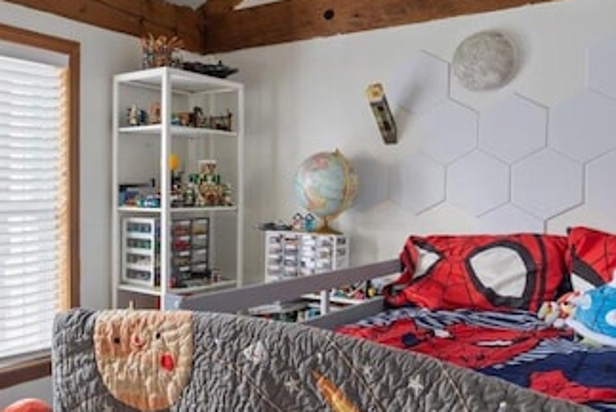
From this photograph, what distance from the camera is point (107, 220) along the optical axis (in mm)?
3016

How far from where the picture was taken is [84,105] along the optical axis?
2.86 metres

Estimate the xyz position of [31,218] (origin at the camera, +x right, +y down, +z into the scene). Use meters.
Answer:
(-1.27, 0.06, 2.63)

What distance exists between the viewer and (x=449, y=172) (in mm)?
3004

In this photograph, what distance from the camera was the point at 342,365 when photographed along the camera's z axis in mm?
749

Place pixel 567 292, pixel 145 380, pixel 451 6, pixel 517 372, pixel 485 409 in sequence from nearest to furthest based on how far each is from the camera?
pixel 485 409 → pixel 145 380 → pixel 517 372 → pixel 567 292 → pixel 451 6

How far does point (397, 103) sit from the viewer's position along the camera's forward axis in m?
3.11

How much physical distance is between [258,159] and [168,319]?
264 cm

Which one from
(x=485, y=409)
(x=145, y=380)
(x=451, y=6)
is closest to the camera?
(x=485, y=409)

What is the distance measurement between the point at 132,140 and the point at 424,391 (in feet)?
8.99

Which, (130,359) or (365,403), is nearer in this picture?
(365,403)

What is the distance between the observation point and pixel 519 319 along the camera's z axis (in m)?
2.35

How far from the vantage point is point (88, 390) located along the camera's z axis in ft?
3.14

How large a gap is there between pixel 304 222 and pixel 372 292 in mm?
529

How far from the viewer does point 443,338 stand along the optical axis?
2045 mm

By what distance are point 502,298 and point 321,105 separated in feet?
4.48

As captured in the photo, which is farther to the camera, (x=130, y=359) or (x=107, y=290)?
(x=107, y=290)

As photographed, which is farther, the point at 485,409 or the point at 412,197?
the point at 412,197

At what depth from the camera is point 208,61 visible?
355 cm

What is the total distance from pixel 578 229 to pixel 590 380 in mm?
1036

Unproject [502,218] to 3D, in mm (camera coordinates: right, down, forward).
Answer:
(823, 52, 2897)

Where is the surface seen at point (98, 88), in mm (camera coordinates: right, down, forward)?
(-1057, -593, 2937)

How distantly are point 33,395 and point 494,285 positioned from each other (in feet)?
6.63
